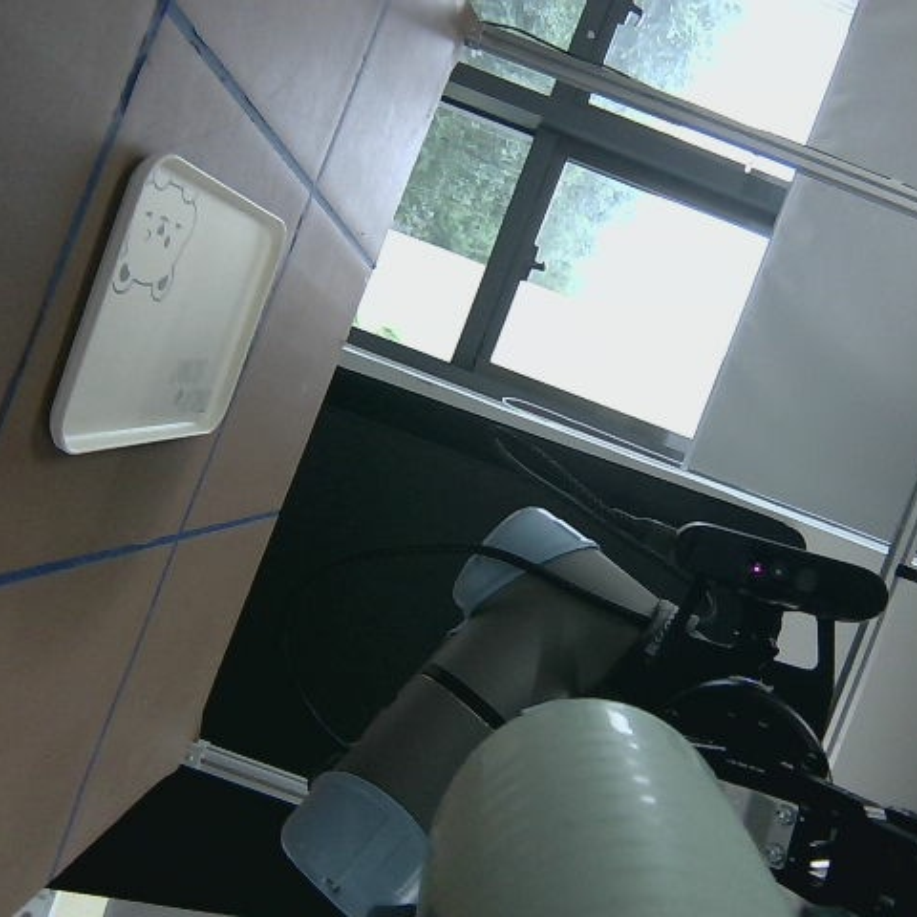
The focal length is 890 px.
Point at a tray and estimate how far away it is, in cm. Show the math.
Pixel: (186, 276)
Edge pixels: (124, 446), (219, 181)
Size in pixels = √((219 - 124)² + (446 - 181)²) = 282 px
Physical size ≈ 22.4 cm
Distance = focal length · physical size / size in pixels = 890 · 22.4 / 282 = 70.7 cm
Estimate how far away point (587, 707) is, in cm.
16.4
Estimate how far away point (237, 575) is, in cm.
123.5
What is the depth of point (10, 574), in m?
0.624
